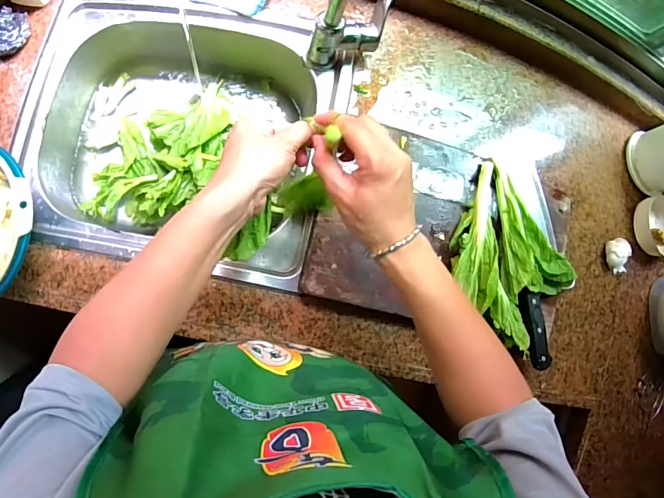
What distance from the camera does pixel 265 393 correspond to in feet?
1.184

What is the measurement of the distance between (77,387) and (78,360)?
2.5 cm

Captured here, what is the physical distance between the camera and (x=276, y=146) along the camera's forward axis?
381 millimetres

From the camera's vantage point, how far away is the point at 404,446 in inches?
11.11

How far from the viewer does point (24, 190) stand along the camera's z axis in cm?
44.4

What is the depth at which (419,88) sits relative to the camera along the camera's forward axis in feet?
2.094

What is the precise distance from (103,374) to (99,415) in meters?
0.034

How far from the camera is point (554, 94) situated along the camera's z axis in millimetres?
687

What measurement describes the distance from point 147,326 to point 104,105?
54.1cm

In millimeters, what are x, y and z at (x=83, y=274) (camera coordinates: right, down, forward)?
(-318, 27, 534)

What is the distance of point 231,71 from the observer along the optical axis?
73.6 centimetres

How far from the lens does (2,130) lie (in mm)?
520

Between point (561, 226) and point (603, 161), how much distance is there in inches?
7.55

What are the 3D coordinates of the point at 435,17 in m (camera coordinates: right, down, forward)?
(0.169, -0.358, 0.639)

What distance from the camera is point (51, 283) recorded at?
0.523 meters

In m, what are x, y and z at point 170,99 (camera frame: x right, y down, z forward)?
(-0.258, -0.257, 0.712)

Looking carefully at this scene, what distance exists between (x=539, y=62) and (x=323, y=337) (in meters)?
0.570
